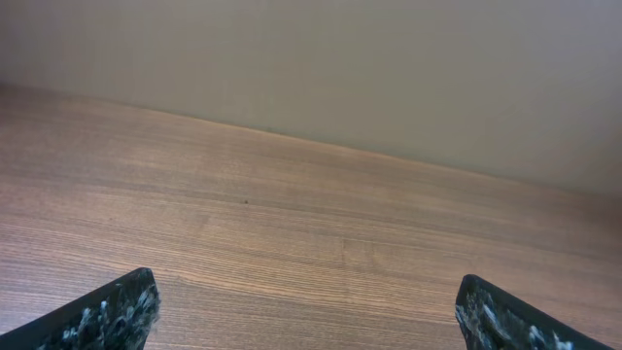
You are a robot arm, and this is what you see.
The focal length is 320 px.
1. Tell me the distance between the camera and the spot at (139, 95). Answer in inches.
Roughly 23.6 inches
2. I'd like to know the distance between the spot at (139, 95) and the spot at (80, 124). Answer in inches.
Roughly 5.2 inches
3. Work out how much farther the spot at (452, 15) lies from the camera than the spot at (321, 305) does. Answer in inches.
Roughly 9.0 inches
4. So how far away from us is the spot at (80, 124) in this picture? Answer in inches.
Roughly 19.6 inches
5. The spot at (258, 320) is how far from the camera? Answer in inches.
Roughly 10.7 inches
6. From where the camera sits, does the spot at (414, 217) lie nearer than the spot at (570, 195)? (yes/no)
Yes
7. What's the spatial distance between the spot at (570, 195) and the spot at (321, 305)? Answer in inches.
Roughly 25.7 inches
